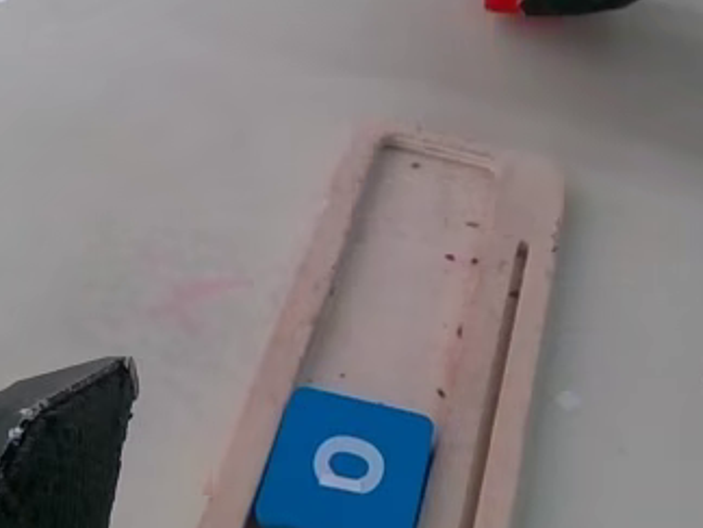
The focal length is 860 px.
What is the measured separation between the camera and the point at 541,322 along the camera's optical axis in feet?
0.669

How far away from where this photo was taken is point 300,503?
16.8 centimetres

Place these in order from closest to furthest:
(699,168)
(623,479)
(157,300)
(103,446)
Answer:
(103,446)
(623,479)
(157,300)
(699,168)

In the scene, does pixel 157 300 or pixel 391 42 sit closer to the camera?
pixel 157 300

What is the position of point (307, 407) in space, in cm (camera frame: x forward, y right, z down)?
(18.2, -0.9, 3.1)

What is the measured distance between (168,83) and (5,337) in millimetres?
93

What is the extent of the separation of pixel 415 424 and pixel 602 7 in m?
0.155

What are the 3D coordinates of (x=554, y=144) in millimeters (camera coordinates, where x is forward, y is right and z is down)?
(249, 58, -34)

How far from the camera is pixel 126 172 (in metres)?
0.233

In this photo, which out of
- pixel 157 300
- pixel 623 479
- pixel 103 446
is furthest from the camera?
pixel 157 300

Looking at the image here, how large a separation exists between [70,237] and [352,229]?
0.072m

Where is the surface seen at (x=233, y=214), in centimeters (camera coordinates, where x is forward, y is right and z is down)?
(22.6, -3.1, -1.3)

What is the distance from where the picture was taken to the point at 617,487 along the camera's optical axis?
185mm

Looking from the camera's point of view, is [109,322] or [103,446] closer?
[103,446]

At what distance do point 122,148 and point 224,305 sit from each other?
60mm

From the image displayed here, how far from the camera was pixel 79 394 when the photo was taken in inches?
3.33

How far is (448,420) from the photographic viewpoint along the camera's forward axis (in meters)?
0.187

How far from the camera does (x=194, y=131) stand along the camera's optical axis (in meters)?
0.243

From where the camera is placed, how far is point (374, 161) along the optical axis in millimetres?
237

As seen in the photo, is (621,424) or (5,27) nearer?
(621,424)

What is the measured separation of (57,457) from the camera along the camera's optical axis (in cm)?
7.8

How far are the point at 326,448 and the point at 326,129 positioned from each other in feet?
0.343

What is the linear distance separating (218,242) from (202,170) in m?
0.025
